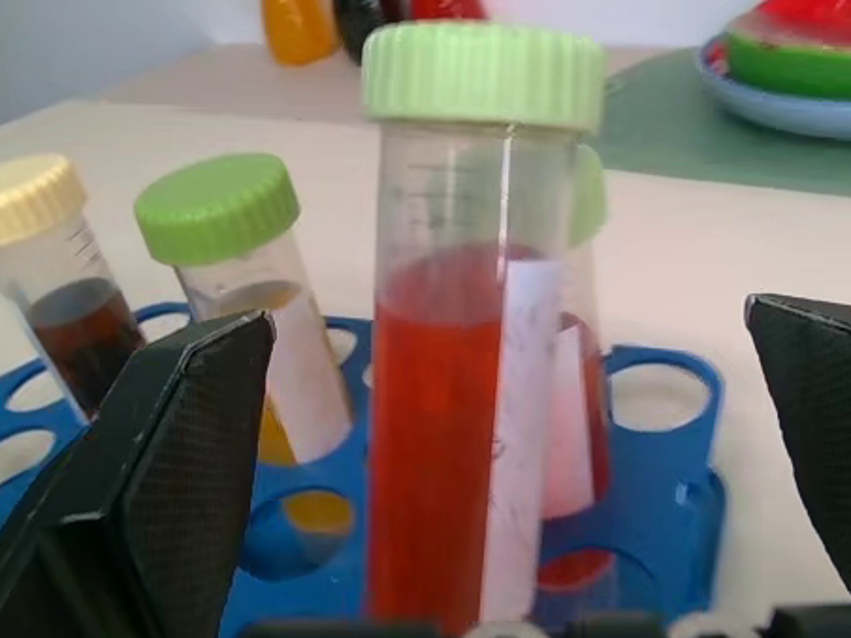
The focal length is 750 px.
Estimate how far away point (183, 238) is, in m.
0.149
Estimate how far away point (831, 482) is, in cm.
8.3
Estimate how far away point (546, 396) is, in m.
0.115
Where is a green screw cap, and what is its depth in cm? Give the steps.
Position in the image: (211, 211)
Edge pixels: (144, 234), (292, 184)
Size in pixels = √((292 - 144)² + (234 - 184)²) = 156 px
Physical size ≈ 3.2 cm
Distance from the camera = focal length × physical size / size in pixels = 750 × 3.2 / 156 = 15.4 cm
